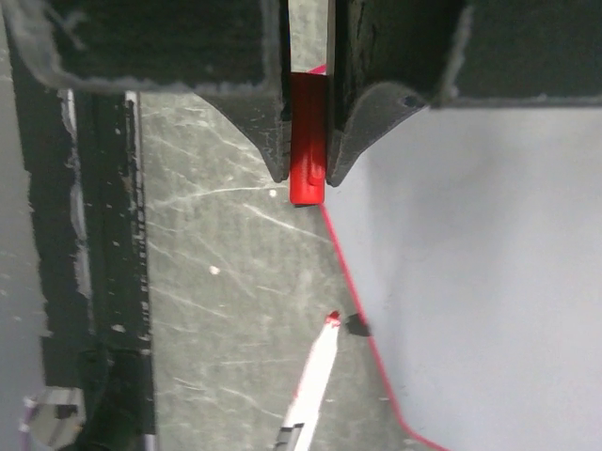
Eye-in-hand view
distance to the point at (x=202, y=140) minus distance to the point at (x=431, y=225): 10 cm
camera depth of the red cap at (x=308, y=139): 10 cm
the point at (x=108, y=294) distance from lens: 44 cm
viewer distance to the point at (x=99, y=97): 38 cm
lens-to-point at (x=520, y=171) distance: 24 cm
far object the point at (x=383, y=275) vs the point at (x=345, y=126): The point at (x=383, y=275)
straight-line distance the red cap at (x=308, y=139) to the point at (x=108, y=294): 41 cm
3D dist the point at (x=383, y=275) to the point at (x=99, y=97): 32 cm
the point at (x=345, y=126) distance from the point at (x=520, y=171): 19 cm
